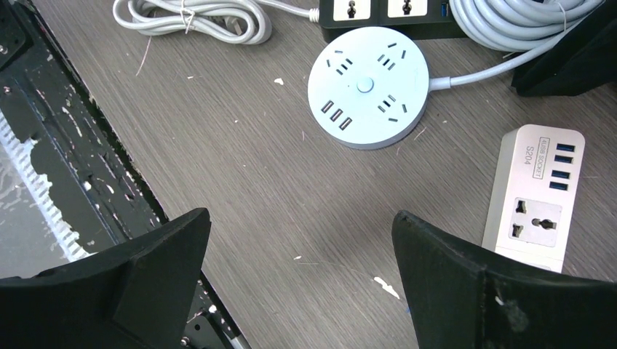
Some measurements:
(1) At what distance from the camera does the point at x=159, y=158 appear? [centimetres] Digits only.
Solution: 35.8
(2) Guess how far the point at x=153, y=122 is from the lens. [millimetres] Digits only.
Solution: 363
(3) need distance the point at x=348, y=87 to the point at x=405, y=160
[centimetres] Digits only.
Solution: 8.8
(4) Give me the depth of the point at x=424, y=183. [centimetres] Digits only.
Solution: 29.5
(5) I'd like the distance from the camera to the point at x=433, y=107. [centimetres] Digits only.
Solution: 29.8
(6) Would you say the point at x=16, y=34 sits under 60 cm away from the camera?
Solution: yes
